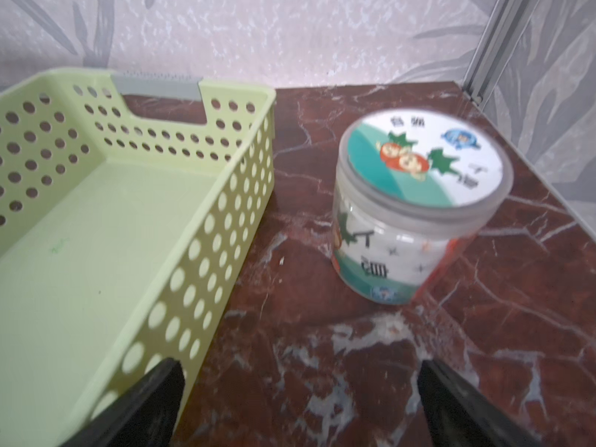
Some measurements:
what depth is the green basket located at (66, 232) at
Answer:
Around 215 millimeters.
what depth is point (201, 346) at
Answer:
Around 146 millimeters.
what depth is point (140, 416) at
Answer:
Around 73 millimeters.
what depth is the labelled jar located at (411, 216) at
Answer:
Around 111 millimeters.
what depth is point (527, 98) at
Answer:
Around 331 millimeters.
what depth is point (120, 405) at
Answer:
Around 71 millimeters.
